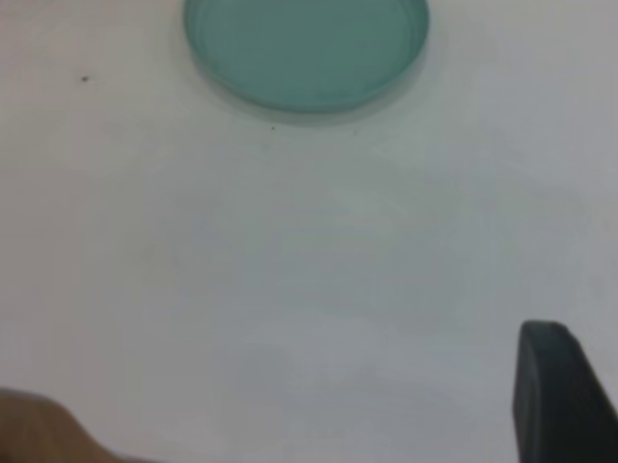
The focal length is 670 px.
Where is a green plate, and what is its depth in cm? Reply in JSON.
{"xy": [305, 21], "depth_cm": 58.2}
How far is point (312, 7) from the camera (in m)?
0.591
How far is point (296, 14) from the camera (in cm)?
58.6
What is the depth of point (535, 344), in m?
0.114
